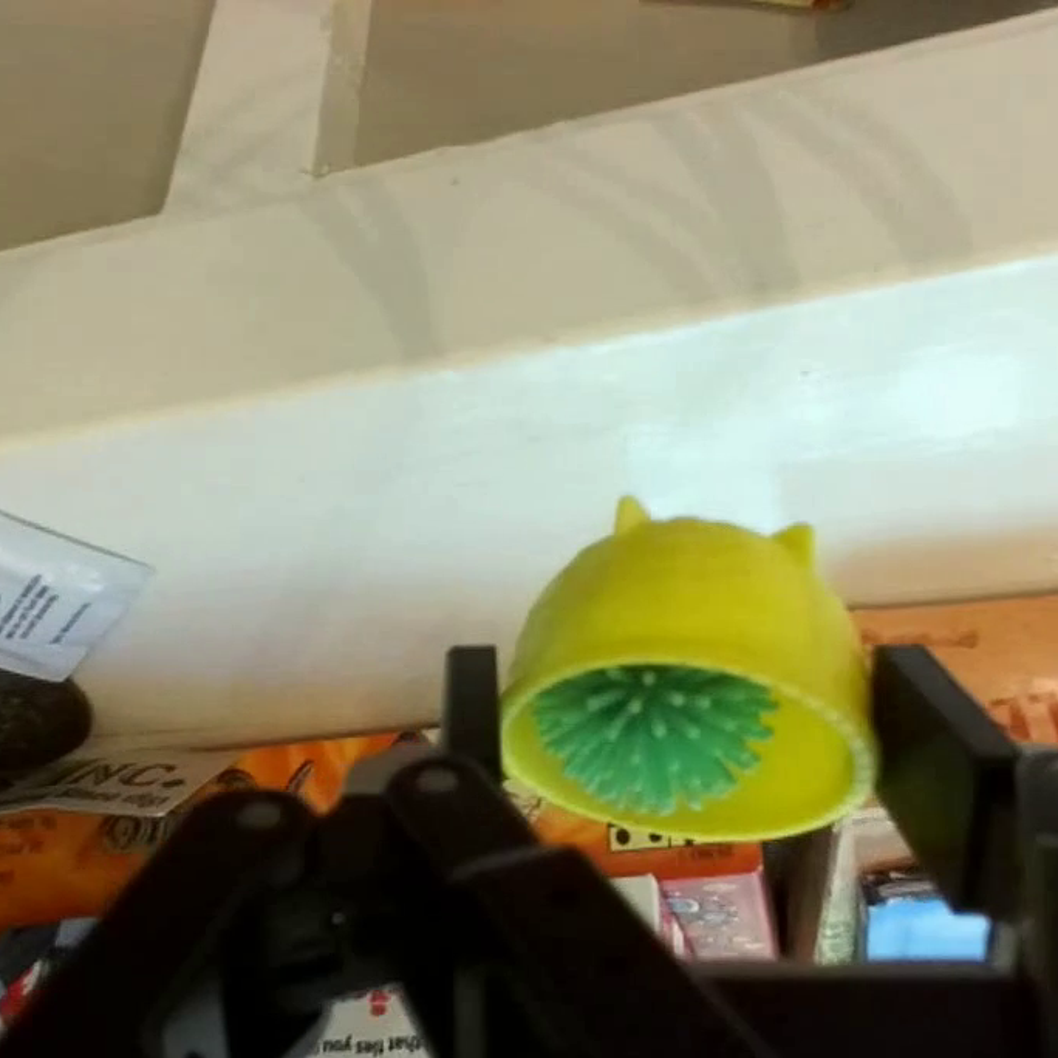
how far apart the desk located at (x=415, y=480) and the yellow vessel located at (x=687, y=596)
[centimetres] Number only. 10.7
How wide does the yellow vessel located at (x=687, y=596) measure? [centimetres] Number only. 4.8
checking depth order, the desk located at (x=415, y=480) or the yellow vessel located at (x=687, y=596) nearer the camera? yellow vessel
